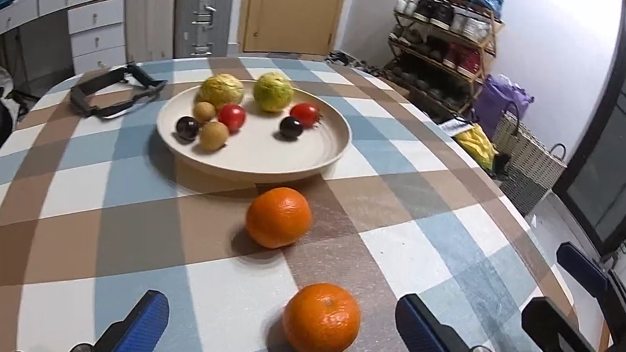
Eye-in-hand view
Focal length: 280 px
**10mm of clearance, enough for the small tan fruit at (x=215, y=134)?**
no

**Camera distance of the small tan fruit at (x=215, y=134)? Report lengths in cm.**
26.9cm

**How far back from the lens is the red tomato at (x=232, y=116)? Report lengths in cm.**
29.6cm

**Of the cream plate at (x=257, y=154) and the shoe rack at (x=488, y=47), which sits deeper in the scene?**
the shoe rack

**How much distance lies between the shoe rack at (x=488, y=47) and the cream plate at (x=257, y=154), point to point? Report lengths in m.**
1.826m

